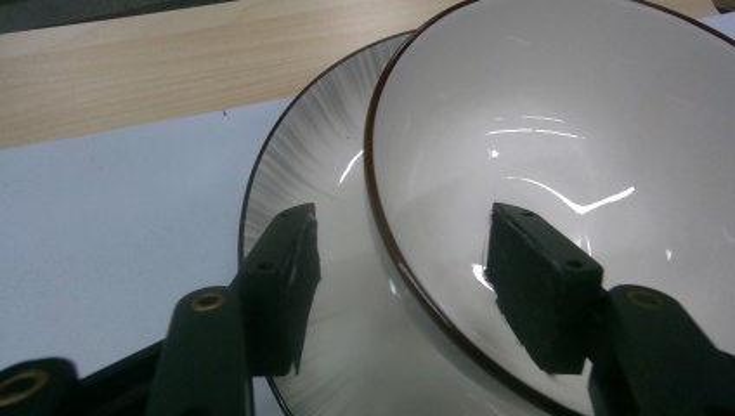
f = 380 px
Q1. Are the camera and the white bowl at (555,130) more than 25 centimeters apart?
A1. no

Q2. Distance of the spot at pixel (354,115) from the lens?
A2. approximately 15.2 centimeters

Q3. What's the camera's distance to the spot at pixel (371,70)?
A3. approximately 15.1 centimeters

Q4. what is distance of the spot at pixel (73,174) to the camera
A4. approximately 15.5 centimeters

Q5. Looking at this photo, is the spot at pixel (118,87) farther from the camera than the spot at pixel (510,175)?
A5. yes

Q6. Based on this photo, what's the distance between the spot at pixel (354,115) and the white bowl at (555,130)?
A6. approximately 8.1 centimeters

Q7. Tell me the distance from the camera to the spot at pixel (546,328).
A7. approximately 7.3 centimeters

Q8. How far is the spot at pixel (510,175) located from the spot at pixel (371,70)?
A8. approximately 7.1 centimeters

